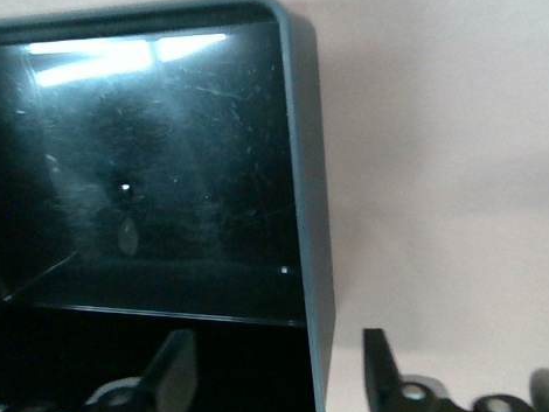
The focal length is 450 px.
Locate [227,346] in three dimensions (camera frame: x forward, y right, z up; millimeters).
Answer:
(331, -33, -100)

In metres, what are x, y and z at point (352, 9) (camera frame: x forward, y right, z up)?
(0.252, 0.045, 0.113)

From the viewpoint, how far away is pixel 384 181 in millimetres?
287

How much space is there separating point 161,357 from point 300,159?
86 mm

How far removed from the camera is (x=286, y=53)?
16.0 centimetres

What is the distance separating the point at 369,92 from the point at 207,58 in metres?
0.101

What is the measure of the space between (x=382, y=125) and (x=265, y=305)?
0.512 ft

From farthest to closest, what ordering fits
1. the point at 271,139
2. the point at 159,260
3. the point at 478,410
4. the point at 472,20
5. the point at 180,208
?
the point at 159,260 > the point at 180,208 > the point at 271,139 > the point at 472,20 > the point at 478,410

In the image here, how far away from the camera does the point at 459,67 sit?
247 mm

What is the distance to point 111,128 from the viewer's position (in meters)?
0.312

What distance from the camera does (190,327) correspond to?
13.79 inches

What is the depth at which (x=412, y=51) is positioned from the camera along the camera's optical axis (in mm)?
251

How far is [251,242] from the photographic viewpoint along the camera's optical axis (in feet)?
1.048

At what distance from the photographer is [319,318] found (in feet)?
0.708

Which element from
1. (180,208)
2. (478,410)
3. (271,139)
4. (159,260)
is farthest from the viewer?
(159,260)

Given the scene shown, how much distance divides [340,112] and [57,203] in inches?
8.78

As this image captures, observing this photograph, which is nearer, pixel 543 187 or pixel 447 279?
pixel 543 187

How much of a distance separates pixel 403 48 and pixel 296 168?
126 millimetres

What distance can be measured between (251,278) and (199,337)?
60mm

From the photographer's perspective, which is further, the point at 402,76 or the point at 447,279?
the point at 447,279

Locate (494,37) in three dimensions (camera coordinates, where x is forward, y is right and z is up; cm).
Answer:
(23.6, 12.2, 9.3)

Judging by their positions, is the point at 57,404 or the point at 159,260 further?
the point at 159,260

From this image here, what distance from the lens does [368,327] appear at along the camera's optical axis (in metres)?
0.333
